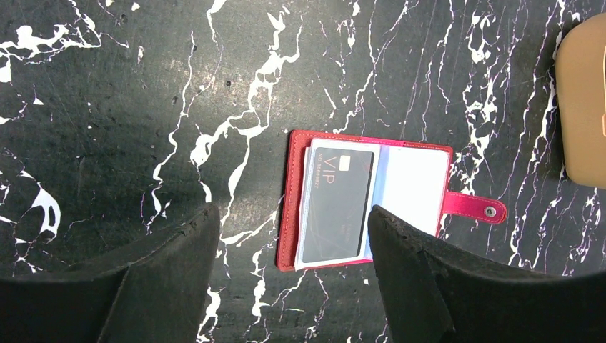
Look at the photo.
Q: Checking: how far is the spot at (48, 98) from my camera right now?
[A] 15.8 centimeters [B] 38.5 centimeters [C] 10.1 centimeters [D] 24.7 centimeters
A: A
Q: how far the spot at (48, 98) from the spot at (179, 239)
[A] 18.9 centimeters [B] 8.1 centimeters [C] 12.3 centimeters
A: C
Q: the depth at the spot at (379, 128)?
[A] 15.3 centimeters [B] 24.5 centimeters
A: B
